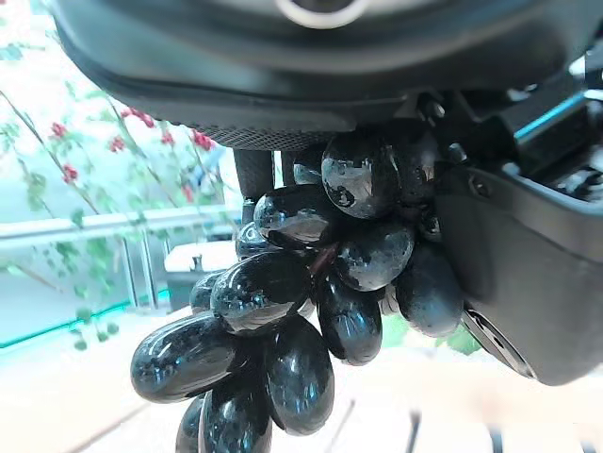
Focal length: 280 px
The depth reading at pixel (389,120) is 0.066 metres.
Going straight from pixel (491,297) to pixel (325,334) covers 0.045 metres.
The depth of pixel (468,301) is 0.078 metres.
